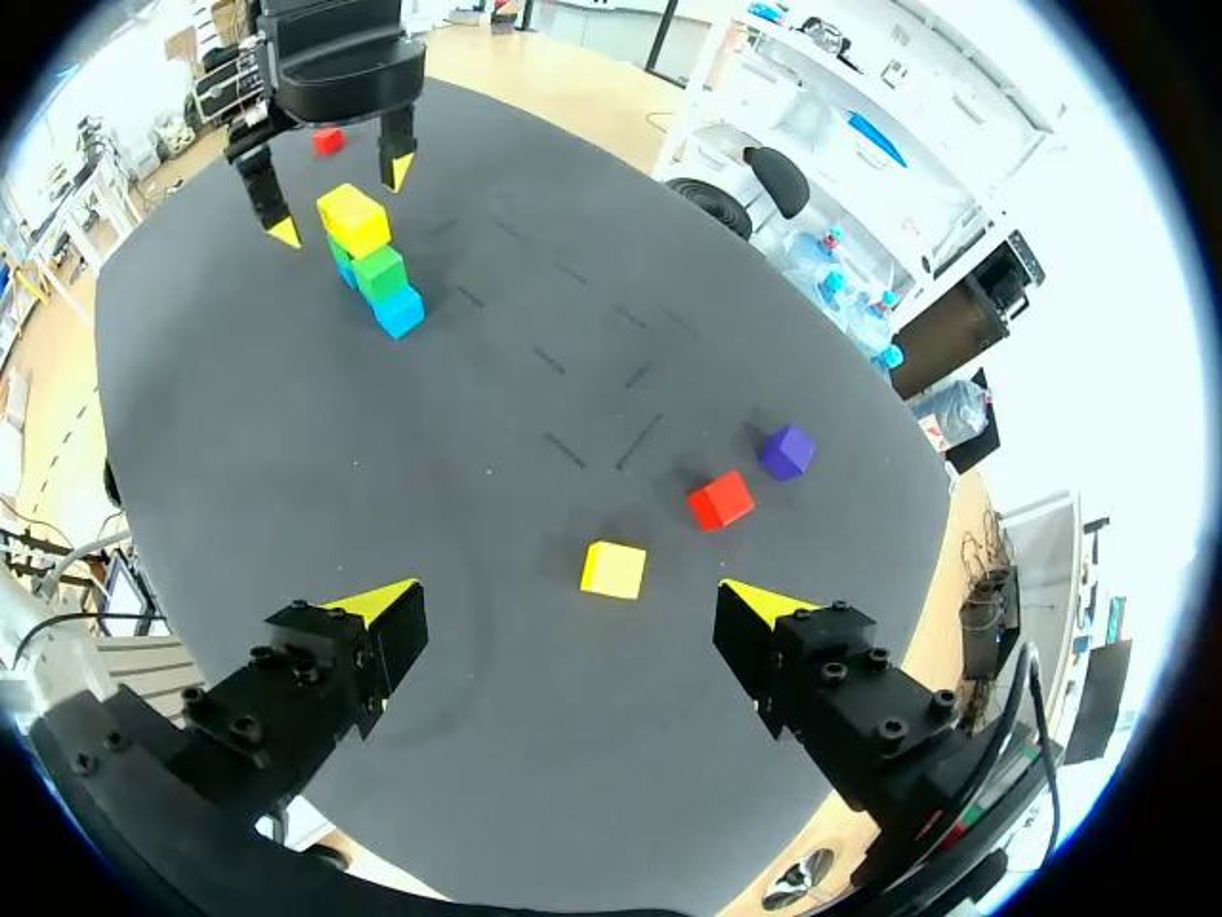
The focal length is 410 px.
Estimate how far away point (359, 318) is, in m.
0.284
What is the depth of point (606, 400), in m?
0.301
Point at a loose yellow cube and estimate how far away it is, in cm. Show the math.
Pixel: (613, 568)
Opposite edges: (608, 597), (618, 544)
Size in the image = sqrt((618 - 608)^2 + (597 - 544)^2) = 54 px
Actual size ≈ 3.2 cm
Distance from the camera = focal length * actual size / size in the image = 410 * 3.2 / 54 = 24.3 cm
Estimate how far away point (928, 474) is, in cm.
36.1
